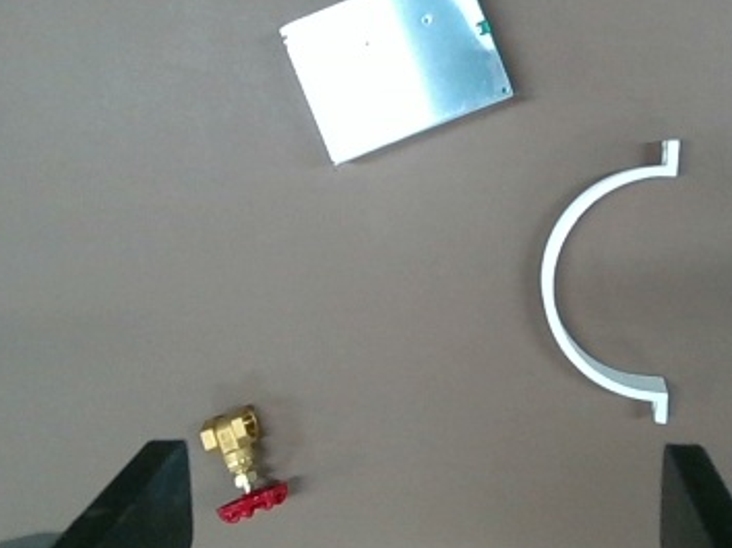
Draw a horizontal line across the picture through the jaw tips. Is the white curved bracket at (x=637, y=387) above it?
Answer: yes
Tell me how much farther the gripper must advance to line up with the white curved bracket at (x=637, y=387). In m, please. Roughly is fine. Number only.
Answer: 0.39
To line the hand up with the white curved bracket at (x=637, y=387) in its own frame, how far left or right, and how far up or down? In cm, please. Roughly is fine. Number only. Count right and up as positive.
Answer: [12, -12]
